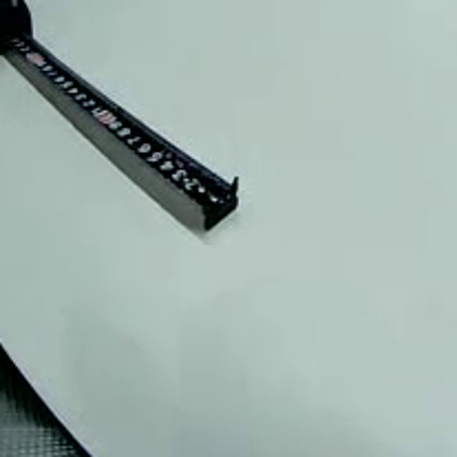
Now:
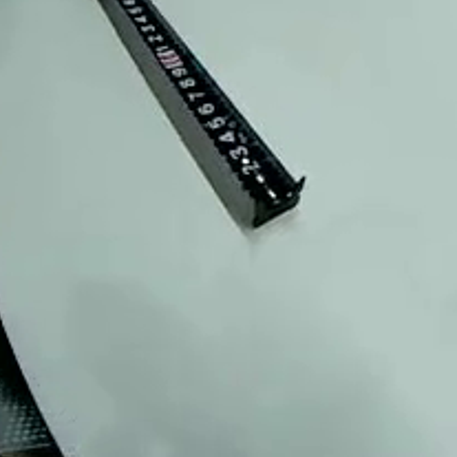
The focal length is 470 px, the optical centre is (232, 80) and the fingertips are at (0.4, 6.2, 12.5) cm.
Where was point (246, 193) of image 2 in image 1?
[193, 203]
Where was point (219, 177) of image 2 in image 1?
[167, 197]
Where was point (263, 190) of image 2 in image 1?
[206, 198]
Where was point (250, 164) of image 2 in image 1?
[191, 181]
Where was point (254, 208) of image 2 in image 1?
[203, 213]
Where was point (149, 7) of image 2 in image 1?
[77, 80]
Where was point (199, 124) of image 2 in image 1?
[142, 160]
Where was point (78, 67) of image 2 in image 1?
[27, 138]
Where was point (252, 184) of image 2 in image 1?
[196, 195]
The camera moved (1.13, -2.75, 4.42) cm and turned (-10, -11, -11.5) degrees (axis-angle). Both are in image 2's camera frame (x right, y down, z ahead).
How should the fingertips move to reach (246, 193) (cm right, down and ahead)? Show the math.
Same point in image 1: (193, 203)
Lens distortion: small
Without the rotation = (193, 203) rotated by (10, 11, 11.5) degrees = (268, 118)
Shift in y = 118 - 193 = -75 px
Pixels from centre = 118 - 80 = 38 px
Depth = (focal length * move down - pixels from centre * move ahead) / shift = (470 * (-2.75) - 38 * 4.42) / (-75) = (-1292.5 - 167.96) / (-75) = -1460.46 / (-75) = 19.5 cm
Right of the camera = (x - centre x) * depth / focal length = (246 - 232) * 19.5 / 470 = 0.6 cm
Down from the camera = (y - centre y) * depth / focal length = (193 - 80) * 19.5 / 470 = 4.7 cm
From the fingertips = (right, down, depth) - fingertips = (0.6, 4.7, 19.5) - (0.4, 6.2, 12.5) = (0.2, -1.5, 7.0) cm
Between the fingers? no
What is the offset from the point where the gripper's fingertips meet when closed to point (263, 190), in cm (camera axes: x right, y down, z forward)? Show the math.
Same point in image 1: (206, 198)
Lens distortion: small
Without the rotation = (206, 198) rotated by (10, 11, 11.5) degrees = (281, 116)
Shift in y = 116 - 190 = -74 px
Pixels from centre = 116 - 80 = 36 px
Depth = (focal length * move down - pixels from centre * move ahead) / shift = (470 * (-2.75) - 36 * 4.42) / (-74) = (-1292.5 - 159.12) / (-74) = -1451.62 / (-74) = 19.6 cm
Right of the camera = (x - centre x) * depth / focal length = (263 - 232) * 19.6 / 470 = 1.3 cm
Down from the camera = (y - centre y) * depth / focal length = (190 - 80) * 19.6 / 470 = 4.6 cm
From the fingertips = (right, down, depth) - fingertips = (1.3, 4.6, 19.6) - (0.4, 6.2, 12.5) = (0.9, -1.6, 7.1) cm
Between the fingers? no
